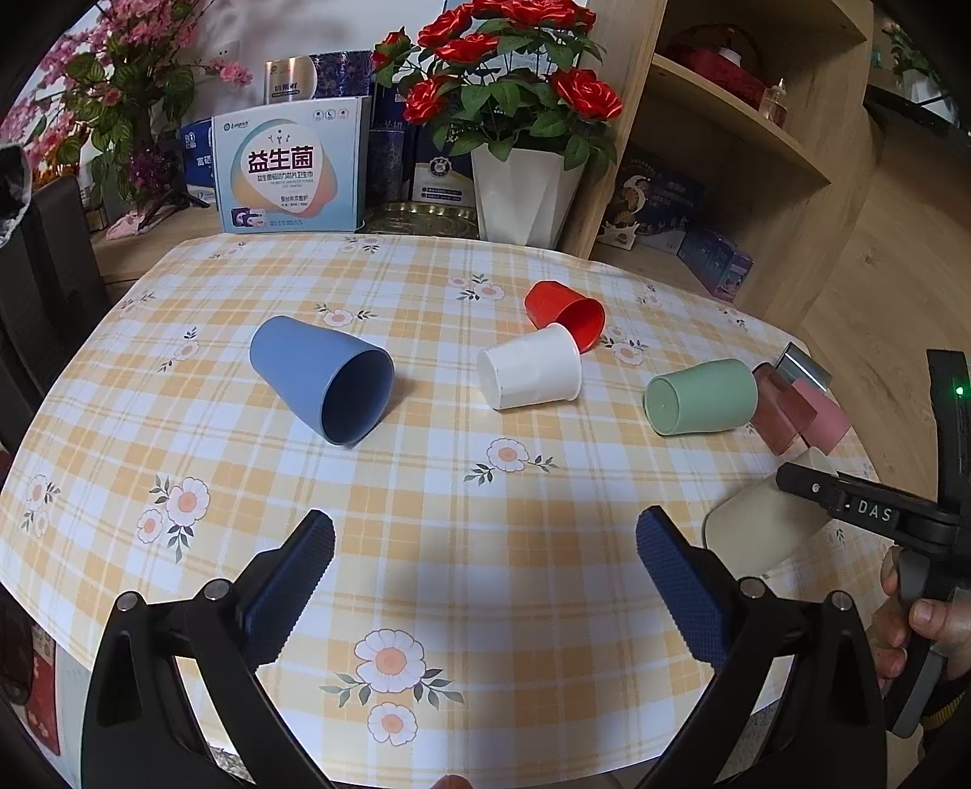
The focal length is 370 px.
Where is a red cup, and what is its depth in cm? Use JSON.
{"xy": [551, 302], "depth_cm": 34.4}
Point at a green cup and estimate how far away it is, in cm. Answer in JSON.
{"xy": [713, 396], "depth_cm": 28.6}
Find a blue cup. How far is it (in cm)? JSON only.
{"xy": [325, 387], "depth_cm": 20.5}
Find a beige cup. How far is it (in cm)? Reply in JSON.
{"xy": [760, 524], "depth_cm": 20.0}
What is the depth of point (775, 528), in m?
0.19
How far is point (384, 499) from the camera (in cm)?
23.3
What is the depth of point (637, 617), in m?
0.20
